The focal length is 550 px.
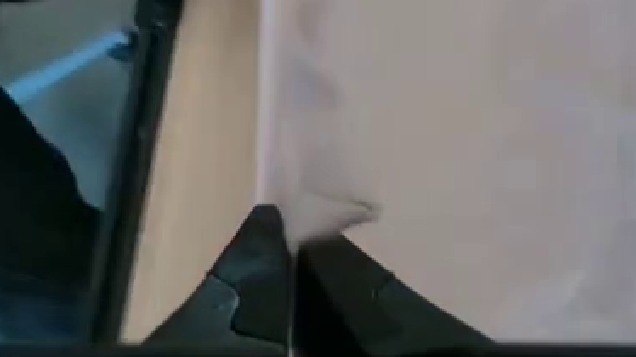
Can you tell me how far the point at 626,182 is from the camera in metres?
0.23

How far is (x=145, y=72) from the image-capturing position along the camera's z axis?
0.25 meters

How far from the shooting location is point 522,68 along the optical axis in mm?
243

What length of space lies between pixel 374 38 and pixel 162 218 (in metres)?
0.12

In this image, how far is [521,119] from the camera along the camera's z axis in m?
0.24

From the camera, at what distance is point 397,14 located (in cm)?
24.4

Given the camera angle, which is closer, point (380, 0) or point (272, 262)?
point (272, 262)

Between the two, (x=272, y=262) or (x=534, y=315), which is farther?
(x=534, y=315)

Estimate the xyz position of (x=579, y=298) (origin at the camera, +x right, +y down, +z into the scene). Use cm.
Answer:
(9.4, 4.3, 22.0)

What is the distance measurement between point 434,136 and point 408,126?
0.01m

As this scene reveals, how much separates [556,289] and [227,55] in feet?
0.55

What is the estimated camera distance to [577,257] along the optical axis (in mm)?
224

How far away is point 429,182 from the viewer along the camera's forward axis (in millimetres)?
229

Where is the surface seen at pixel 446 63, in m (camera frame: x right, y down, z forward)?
(0.054, -0.049, 0.242)

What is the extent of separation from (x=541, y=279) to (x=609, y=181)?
4.8 centimetres

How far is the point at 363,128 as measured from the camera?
0.754 ft

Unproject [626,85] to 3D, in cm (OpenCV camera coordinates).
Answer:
(12.3, -3.8, 23.9)

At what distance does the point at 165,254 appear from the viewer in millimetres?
234

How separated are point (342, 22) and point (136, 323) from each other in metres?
0.16

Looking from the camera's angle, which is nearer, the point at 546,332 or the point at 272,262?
the point at 272,262

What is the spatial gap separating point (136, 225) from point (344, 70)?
11.3 centimetres
